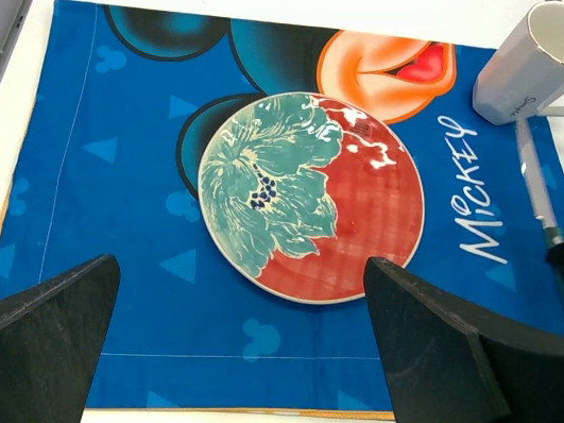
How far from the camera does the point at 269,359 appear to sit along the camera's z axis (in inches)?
13.76

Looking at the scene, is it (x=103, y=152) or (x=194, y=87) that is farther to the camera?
(x=194, y=87)

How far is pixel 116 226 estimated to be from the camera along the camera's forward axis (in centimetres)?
37.0

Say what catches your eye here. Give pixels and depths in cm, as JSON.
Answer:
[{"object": "knife", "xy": [537, 184], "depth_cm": 45.5}]

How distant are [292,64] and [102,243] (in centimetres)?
28.6

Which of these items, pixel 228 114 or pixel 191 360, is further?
pixel 228 114

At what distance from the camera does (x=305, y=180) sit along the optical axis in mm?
413

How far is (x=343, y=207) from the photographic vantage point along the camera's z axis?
40.8 cm

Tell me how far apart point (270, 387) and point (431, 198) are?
0.817 ft

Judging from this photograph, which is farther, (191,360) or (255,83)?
(255,83)

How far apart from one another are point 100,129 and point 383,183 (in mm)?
288

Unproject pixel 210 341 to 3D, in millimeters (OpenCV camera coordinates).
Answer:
(-60, 110, 347)

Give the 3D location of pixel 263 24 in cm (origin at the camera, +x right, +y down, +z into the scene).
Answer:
(-2.2, -22.2, 49.4)

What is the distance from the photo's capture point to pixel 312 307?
372 mm

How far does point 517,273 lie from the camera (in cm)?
42.2

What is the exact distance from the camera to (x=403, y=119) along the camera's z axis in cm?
47.2

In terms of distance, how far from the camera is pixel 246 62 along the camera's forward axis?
467mm

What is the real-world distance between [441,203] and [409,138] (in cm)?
8.0
